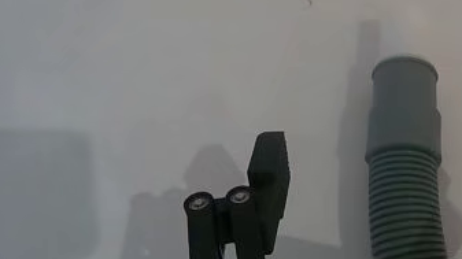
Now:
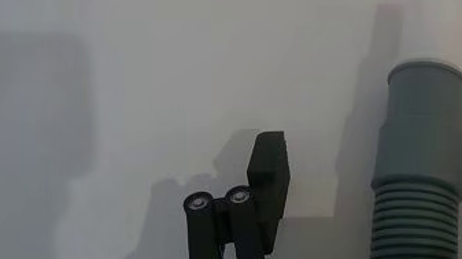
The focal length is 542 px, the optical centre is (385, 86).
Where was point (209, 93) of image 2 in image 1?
[229, 104]
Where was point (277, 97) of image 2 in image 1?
[284, 102]
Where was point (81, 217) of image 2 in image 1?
[137, 209]
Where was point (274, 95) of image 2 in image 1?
[282, 100]
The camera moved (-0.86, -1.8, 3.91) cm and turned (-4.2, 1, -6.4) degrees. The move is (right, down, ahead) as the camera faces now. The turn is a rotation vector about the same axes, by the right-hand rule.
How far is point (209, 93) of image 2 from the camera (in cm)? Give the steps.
Match in image 1: (229, 104)
Lens distortion: small
Without the rotation = (229, 104) rotated by (4.2, -1, 6.4) degrees = (220, 46)
Disparity in y = 46 − 93 = -47 px
Pixels from centre = 46 − 86 = -40 px
Depth = (focal length × move down − pixels from centre × move ahead) ÷ disparity = (542 × (-1.8) − (-40) × 3.91) ÷ (-47) = (-975.6 − (-156.4)) ÷ (-47) = -819.2 ÷ (-47) = 17.4 cm
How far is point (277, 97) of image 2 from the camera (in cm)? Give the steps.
Match in image 1: (284, 102)
Lens distortion: small
Without the rotation = (284, 102) rotated by (4.2, -1, 6.4) degrees = (275, 50)
Disparity in y = 50 − 97 = -47 px
Pixels from centre = 50 − 86 = -36 px
Depth = (focal length × move down − pixels from centre × move ahead) ÷ disparity = (542 × (-1.8) − (-36) × 3.91) ÷ (-47) = (-975.6 − (-140.76)) ÷ (-47) = -834.84 ÷ (-47) = 17.8 cm
